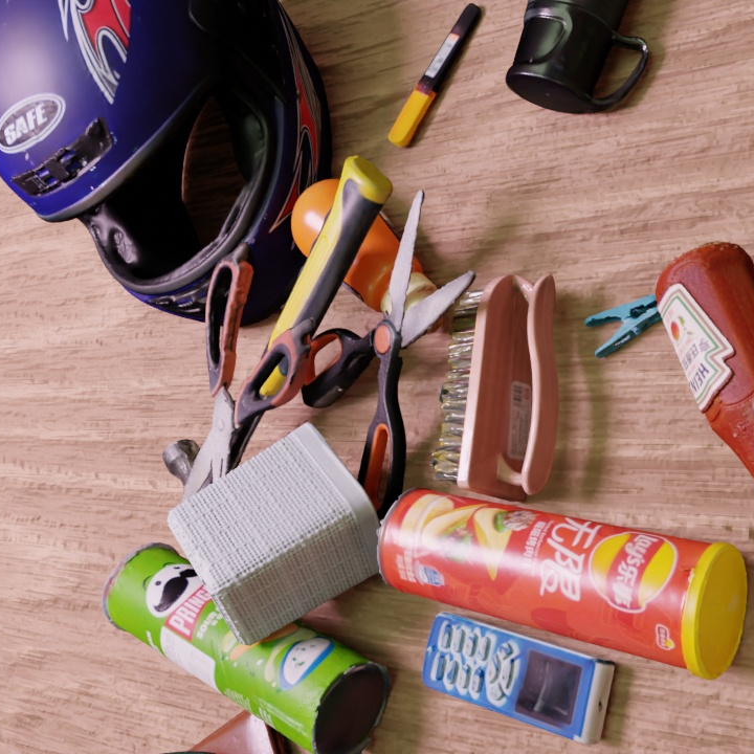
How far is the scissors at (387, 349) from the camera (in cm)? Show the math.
Opposite edges: (420, 193), (379, 514)
Physical span across the view ≈ 22.1 cm
Span in pixels = √((420 − 379)² + (514 − 193)²) = 324 px
Focal length ≈ 960 px
Depth = focal length × physical span ÷ span in pixels = 960 × 22.1 ÷ 324 = 65.5 cm
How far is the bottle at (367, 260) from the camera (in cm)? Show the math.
Opposite edges: (299, 196), (423, 298)
Physical span across the view ≈ 11.8 cm
Span in pixels = √((423 − 299)² + (298 − 196)²) = 161 px
Depth = focal length × physical span ÷ span in pixels = 960 × 11.8 ÷ 161 = 70.4 cm
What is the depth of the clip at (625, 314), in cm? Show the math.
Opposite edges: (585, 325), (656, 299)
Physical span across the view ≈ 4.8 cm
Span in pixels = √((656 − 585)² + (325 − 299)²) = 76 px
Depth = focal length × physical span ÷ span in pixels = 960 × 4.8 ÷ 76 = 60.6 cm
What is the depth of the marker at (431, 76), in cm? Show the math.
Opposite edges: (473, 4), (395, 146)
Physical span across the view ≈ 12.5 cm
Span in pixels = √((473 − 395)² + (146 − 4)²) = 162 px
Depth = focal length × physical span ÷ span in pixels = 960 × 12.5 ÷ 162 = 74.1 cm
